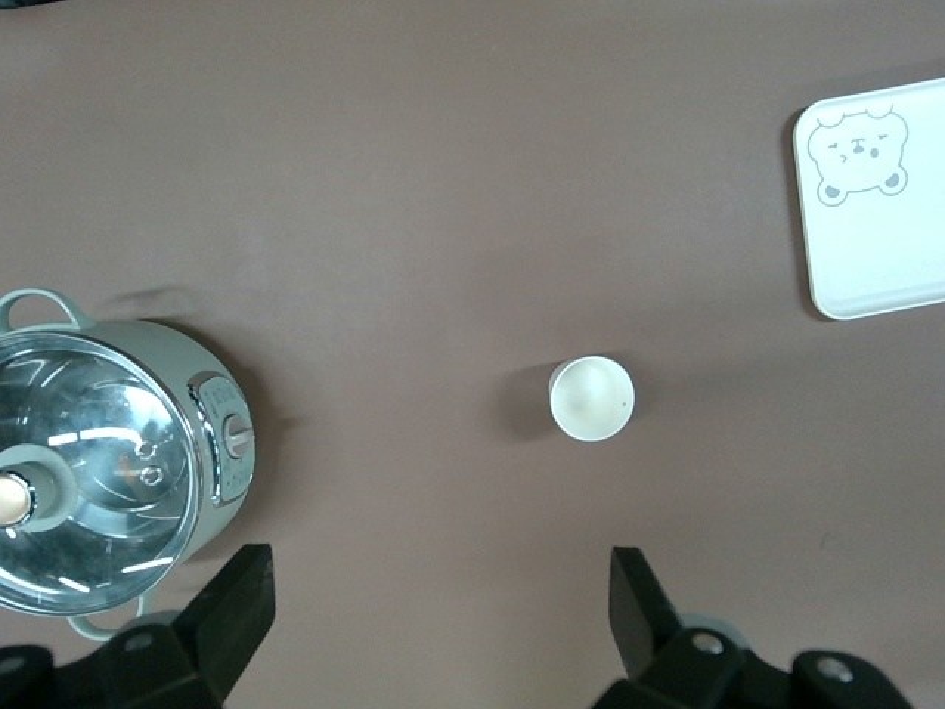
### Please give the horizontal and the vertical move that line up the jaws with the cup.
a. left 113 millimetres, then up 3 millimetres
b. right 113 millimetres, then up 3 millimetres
b

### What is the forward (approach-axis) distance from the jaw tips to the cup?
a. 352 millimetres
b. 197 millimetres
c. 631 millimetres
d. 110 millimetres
a

